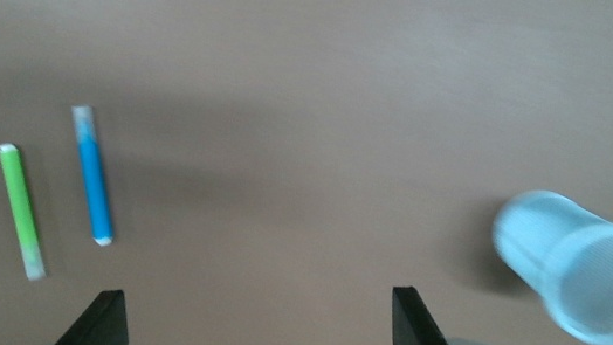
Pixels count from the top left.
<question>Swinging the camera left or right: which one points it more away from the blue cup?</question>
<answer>left</answer>
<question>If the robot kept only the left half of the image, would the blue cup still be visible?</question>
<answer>no</answer>
